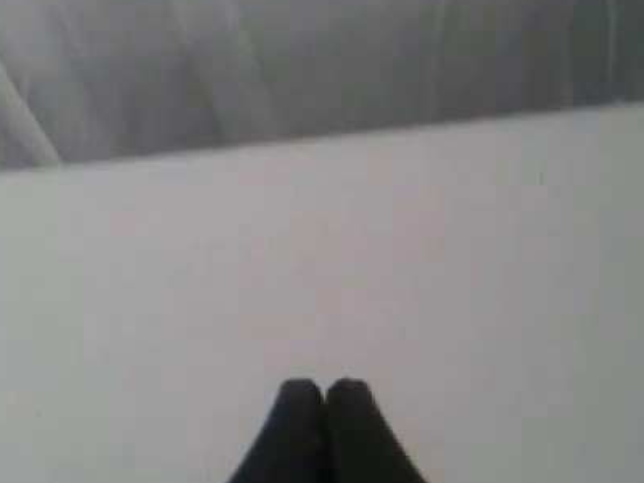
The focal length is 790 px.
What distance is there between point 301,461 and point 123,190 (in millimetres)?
642

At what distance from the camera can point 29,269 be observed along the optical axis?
0.657m

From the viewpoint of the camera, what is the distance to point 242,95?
0.772m

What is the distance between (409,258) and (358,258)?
0.125ft

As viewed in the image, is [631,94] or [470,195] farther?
[631,94]

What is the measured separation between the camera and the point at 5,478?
512 millimetres

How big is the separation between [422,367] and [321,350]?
0.070 metres

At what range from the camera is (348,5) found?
27.22 inches

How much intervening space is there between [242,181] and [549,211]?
25.5 cm

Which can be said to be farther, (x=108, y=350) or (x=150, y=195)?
(x=150, y=195)

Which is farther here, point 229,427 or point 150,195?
point 150,195

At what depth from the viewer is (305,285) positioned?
0.572 m

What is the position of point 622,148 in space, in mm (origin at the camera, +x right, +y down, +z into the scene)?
(227, -69, 605)

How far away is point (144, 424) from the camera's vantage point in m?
0.517

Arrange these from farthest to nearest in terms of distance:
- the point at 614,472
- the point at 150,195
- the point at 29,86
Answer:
the point at 29,86 > the point at 150,195 > the point at 614,472

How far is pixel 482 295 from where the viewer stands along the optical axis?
1.741 feet

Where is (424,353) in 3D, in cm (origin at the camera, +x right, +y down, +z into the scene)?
(6.5, 7.3, 50.7)

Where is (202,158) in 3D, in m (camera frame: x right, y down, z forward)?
(-0.108, -0.072, 0.716)

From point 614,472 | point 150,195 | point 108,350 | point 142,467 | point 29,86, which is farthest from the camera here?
point 29,86

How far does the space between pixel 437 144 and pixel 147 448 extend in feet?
1.089

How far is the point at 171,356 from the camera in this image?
55.3 centimetres

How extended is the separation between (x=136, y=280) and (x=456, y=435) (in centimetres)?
28.3

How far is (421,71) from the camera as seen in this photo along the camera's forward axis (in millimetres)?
727
